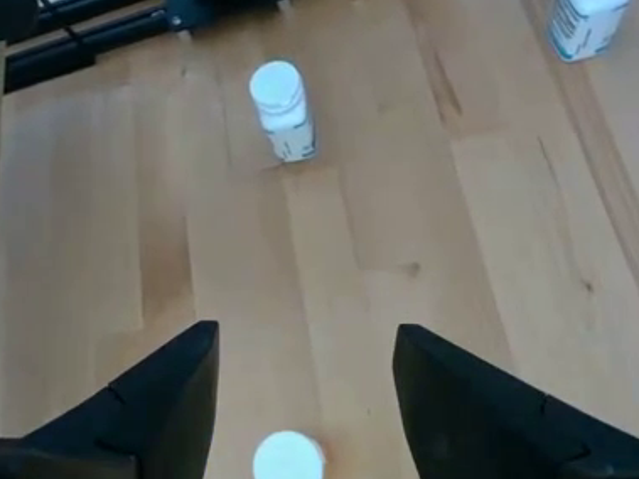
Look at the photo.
How far back from the lens is the spot at pixel <177, 405>? Answer: Roughly 71 mm from the viewpoint.
Please tell me the depth of the spot at pixel <144, 2> as seen from the camera. Answer: 582 mm from the camera.
Camera distance of the spot at pixel <167, 78>? Answer: That's 548 mm.
I'm trying to tell which is farther from the camera, the spot at pixel <471, 420> or the spot at pixel <511, 370>. Answer: It's the spot at pixel <511, 370>.
Report the depth value at the spot at pixel <32, 199>. Answer: Roughly 523 mm from the viewpoint.
How far apart are the spot at pixel <167, 78> and the spot at pixel <221, 336> in real space, point to point? Answer: My estimate is 277 mm.
